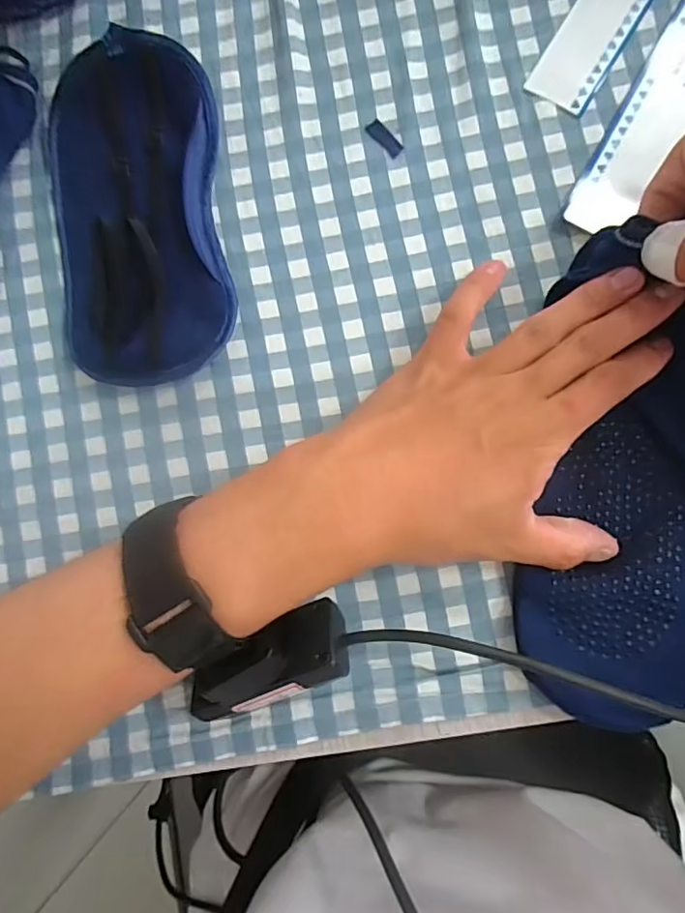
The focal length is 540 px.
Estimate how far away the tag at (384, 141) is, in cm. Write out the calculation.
Opposite edges: (368, 123), (400, 155)
Actual size ≈ 2.3 cm
Apparent size = √((400 - 368)² + (155 - 123)²) = 45 px
Depth = focal length · actual size / apparent size = 540 · 2.3 / 45 = 27.6 cm
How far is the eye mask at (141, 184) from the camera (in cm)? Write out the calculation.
Opposite edges: (116, 25), (153, 386)
Actual size ≈ 18.7 cm
Apparent size = √((153 - 116)² + (386 - 25)²) = 363 px
Depth = focal length · actual size / apparent size = 540 · 18.7 / 363 = 27.8 cm
